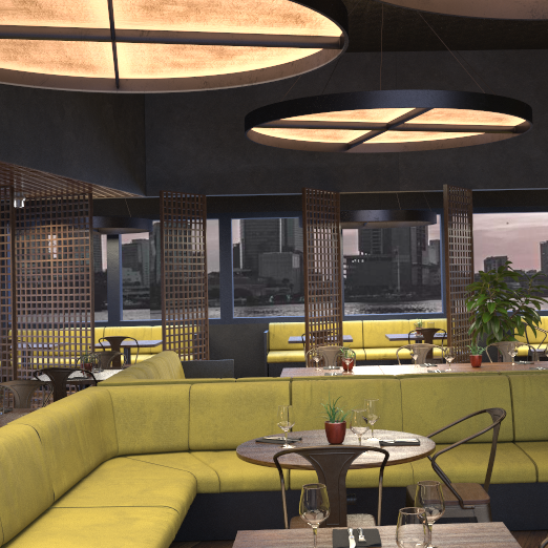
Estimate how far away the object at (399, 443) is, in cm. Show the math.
Opposite edges: (377, 442), (420, 442)
Real size ≈ 21.7 cm
Size in pixels = 420 - 377 = 43 px
Focal length ≈ 930 px
Depth = focal length * real size / size in pixels = 930 * 21.7 / 43 = 469.3 cm
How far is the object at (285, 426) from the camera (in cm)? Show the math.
Opposite edges: (282, 405), (289, 447)
Real size ≈ 21.2 cm
Size in pixels = sqrt((289 - 282)^2 + (447 - 405)^2) = 43 px
Depth = focal length * real size / size in pixels = 930 * 21.2 / 43 = 458.5 cm
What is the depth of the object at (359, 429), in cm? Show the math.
Opposite edges: (358, 409), (360, 445)
Real size ≈ 17.4 cm
Size in pixels = sqrt((360 - 358)^2 + (445 - 409)^2) = 36 px
Depth = focal length * real size / size in pixels = 930 * 17.4 / 36 = 449.5 cm
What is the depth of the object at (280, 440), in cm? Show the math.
Opposite edges: (253, 440), (301, 441)
Real size ≈ 25.1 cm
Size in pixels = sqrt((301 - 253)^2 + (441 - 440)^2) = 48 px
Depth = focal length * real size / size in pixels = 930 * 25.1 / 48 = 486.3 cm
